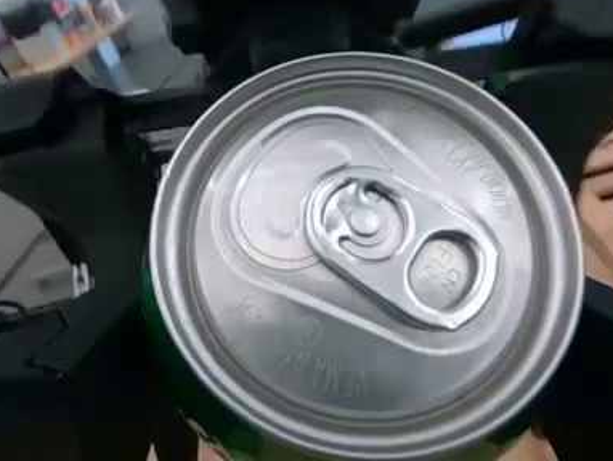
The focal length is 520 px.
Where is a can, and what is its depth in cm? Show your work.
Position in the image: (366, 275)
Edge pixels: (149, 258), (581, 254)
Apparent size = sqrt((581 - 149)^2 + (258 - 254)^2) = 432 px
True size ≈ 5.3 cm
Distance from the camera = focal length * true size / apparent size = 520 * 5.3 / 432 = 6.4 cm
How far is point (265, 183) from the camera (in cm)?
6.7
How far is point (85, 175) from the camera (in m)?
0.12
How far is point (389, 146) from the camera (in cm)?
6.9
